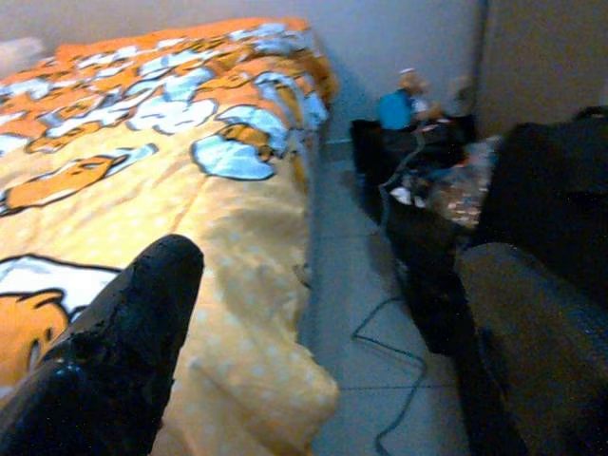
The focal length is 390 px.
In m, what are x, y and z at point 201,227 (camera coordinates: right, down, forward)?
(-0.109, 0.004, 0.412)

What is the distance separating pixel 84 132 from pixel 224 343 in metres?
0.52

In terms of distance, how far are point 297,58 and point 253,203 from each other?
0.63 metres

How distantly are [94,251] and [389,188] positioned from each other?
760 mm

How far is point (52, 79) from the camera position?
1.08 meters

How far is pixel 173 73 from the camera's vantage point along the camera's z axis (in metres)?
0.86

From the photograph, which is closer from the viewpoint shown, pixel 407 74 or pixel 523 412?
pixel 523 412

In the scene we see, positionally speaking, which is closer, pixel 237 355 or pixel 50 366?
pixel 50 366

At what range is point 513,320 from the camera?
0.08 metres

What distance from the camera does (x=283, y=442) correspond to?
0.39 metres

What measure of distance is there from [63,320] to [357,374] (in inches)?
26.49

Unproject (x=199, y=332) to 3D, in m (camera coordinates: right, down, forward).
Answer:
(-0.093, 0.097, 0.345)

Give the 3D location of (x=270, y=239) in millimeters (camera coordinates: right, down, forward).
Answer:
(-42, 19, 477)

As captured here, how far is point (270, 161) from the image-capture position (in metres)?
0.59

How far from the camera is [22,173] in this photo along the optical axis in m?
0.57

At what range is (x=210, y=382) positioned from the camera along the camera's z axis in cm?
34.3

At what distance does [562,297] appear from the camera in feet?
0.23

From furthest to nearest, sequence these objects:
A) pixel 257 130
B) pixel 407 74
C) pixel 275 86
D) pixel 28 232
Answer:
pixel 407 74
pixel 275 86
pixel 257 130
pixel 28 232

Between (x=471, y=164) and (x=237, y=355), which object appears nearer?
(x=237, y=355)

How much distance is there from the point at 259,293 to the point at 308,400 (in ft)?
0.38

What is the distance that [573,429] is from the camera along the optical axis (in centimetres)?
6.3

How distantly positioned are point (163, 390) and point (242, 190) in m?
0.43

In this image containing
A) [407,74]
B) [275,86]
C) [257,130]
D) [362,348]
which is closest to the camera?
[257,130]
